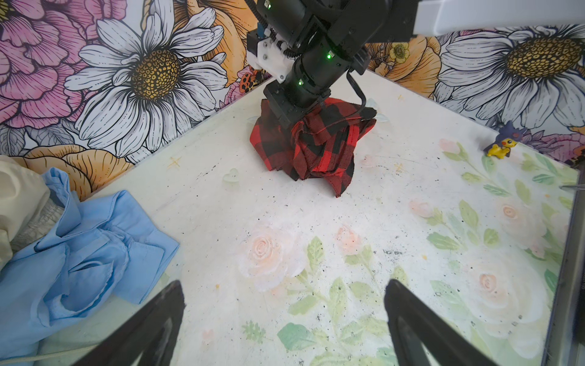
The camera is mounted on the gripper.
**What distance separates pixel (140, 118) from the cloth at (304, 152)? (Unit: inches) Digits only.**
13.7

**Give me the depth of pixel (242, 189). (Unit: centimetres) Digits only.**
41.8

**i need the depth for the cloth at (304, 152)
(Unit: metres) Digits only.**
0.375

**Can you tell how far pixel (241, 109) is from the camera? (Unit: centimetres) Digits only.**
54.0

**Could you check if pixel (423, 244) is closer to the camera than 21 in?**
Yes

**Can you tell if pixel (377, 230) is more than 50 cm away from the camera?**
No

